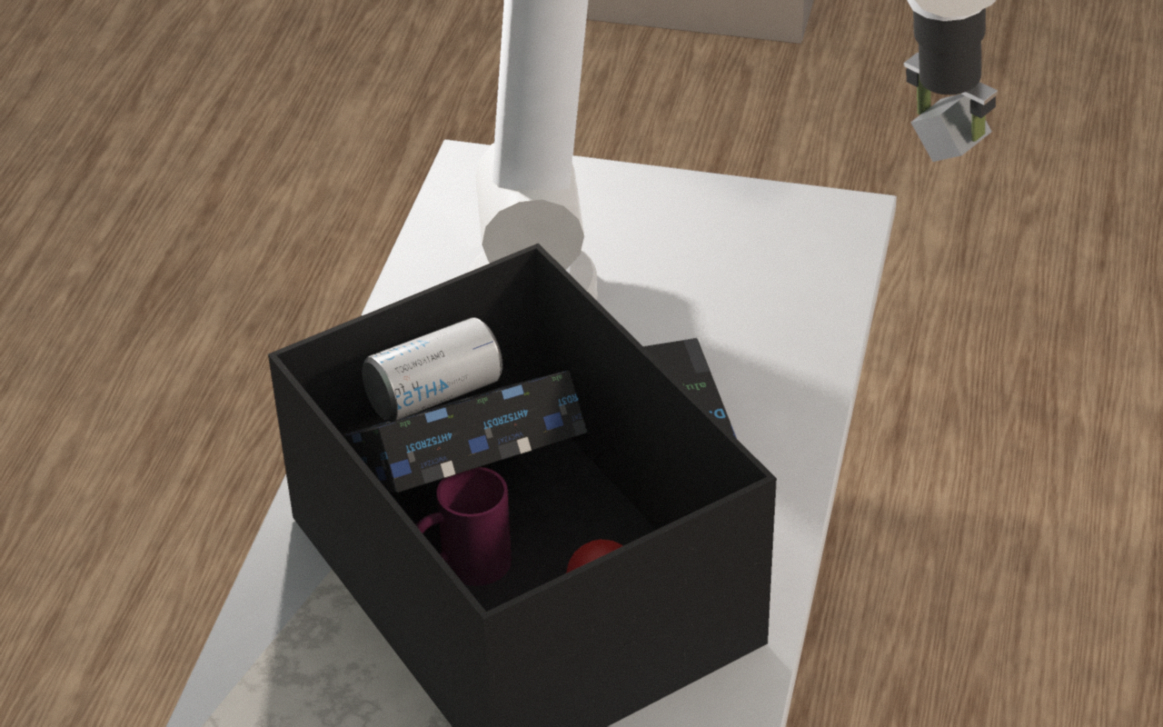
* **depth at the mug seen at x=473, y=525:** 2.12 m
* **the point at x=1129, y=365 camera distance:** 3.40 m
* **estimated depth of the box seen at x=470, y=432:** 2.10 m
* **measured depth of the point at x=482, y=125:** 3.90 m
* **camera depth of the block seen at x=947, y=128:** 2.37 m
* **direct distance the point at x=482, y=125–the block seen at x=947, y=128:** 1.64 m
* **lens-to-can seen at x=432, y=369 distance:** 2.11 m
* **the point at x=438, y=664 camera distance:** 2.01 m
